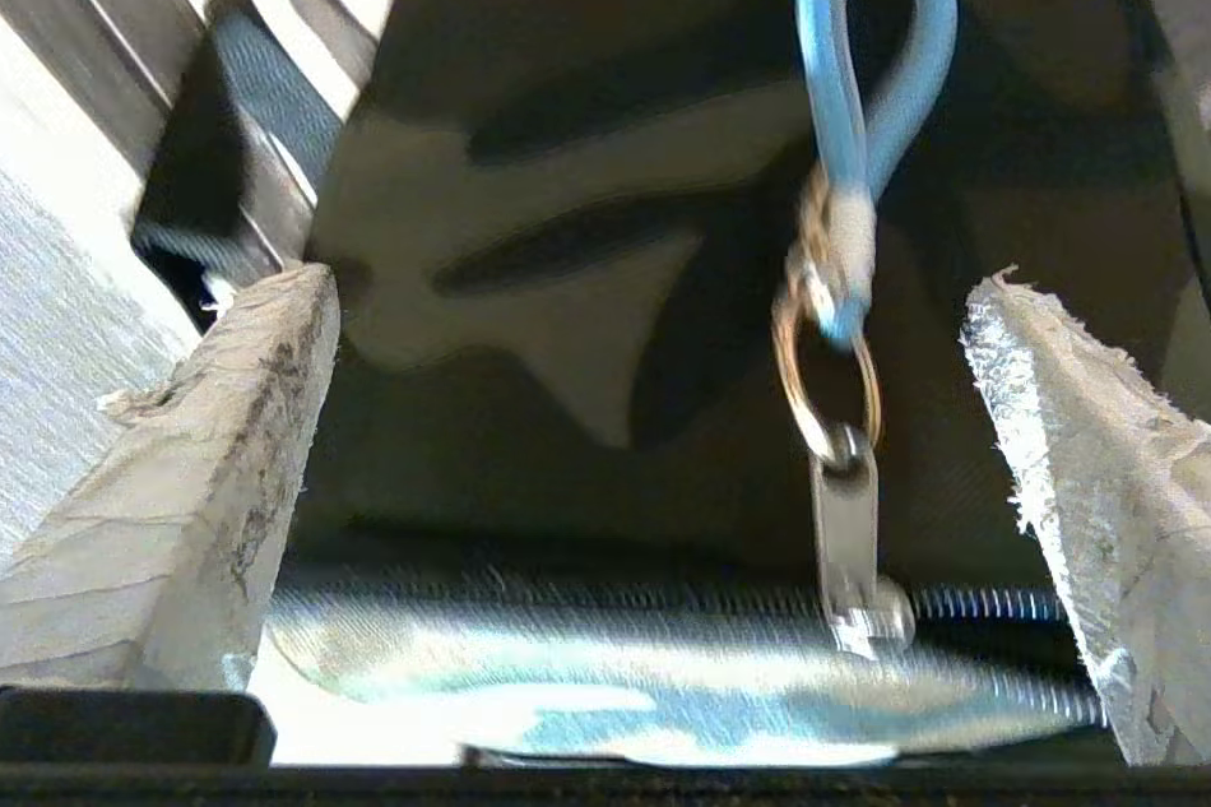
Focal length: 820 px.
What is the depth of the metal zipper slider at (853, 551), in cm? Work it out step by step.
Actual span: about 3.0 cm
Edges: (833, 468), (879, 655)
Span in pixels = sqrt((879 - 833)^2 + (655 - 468)^2) = 193 px
Distance = focal length * actual span / span in pixels = 820 * 3.0 / 193 = 12.7 cm
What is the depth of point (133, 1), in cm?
24.1
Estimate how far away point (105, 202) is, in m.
0.249
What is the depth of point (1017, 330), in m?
0.108
